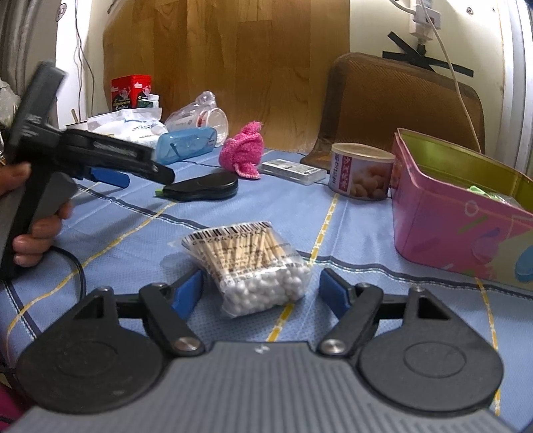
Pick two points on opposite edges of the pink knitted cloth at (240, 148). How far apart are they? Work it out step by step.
Physical size ~ 5.7 cm
Opposite edges: (223, 146), (263, 151)
Size in the image = sqrt((263 - 223)**2 + (151 - 146)**2) = 40 px
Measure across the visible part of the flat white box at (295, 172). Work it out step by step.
Physical size ~ 9.2 cm
Opposite edges: (261, 163), (322, 179)
Size in the image = sqrt((322 - 261)**2 + (179 - 163)**2) = 63 px
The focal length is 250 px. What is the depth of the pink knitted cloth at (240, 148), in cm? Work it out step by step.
Depth = focal length * physical size / size in the image = 250 * 5.7 / 40 = 35.6 cm
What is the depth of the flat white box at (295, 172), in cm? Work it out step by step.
Depth = focal length * physical size / size in the image = 250 * 9.2 / 63 = 36.5 cm
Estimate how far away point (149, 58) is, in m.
0.582
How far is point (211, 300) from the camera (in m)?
0.140
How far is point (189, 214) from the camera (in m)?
0.240
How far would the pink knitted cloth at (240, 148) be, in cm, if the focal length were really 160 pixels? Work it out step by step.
Depth = focal length * physical size / size in the image = 160 * 5.7 / 40 = 22.8 cm
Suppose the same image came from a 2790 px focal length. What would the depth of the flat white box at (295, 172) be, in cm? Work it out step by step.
Depth = focal length * physical size / size in the image = 2790 * 9.2 / 63 = 407.4 cm
